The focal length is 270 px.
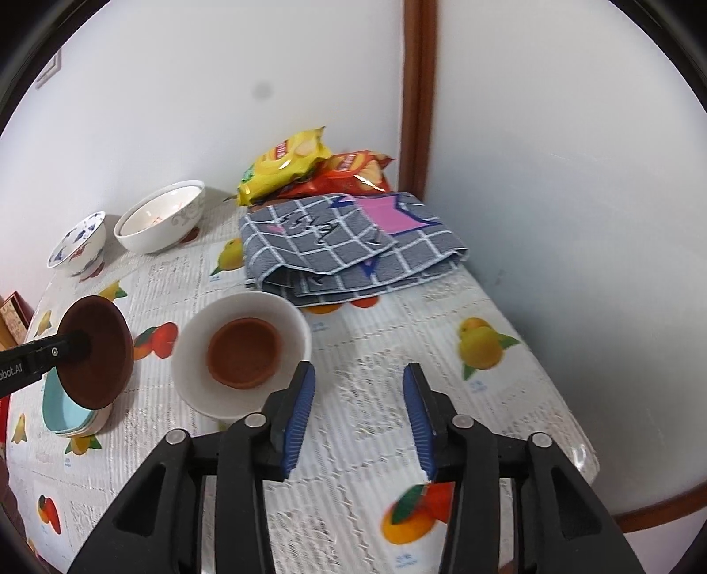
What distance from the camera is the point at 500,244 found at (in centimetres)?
42.8

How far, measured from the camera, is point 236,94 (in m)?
0.37

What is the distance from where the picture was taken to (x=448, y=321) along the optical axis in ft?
0.95

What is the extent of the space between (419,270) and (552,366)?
29.6cm

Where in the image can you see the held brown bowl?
(100, 353)

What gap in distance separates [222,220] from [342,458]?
0.44 metres

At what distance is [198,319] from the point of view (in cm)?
21.7

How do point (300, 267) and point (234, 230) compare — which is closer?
point (300, 267)

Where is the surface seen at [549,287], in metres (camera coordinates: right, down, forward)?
(0.290, -0.021, 0.342)

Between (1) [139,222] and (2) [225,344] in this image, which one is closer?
(2) [225,344]

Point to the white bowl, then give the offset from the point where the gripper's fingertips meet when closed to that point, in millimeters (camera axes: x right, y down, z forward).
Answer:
[195, 353], offset (-145, 10, 76)

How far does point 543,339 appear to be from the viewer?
37.2 cm

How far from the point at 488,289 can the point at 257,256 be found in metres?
0.42

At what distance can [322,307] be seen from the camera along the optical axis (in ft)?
0.98

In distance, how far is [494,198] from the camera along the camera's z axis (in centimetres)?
40.8

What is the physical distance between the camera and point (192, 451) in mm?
59

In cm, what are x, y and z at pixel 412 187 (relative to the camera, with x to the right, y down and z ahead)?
(12.8, -27.5, 61.4)

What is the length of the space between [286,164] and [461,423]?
1.453 ft

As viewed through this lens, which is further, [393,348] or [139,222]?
[139,222]
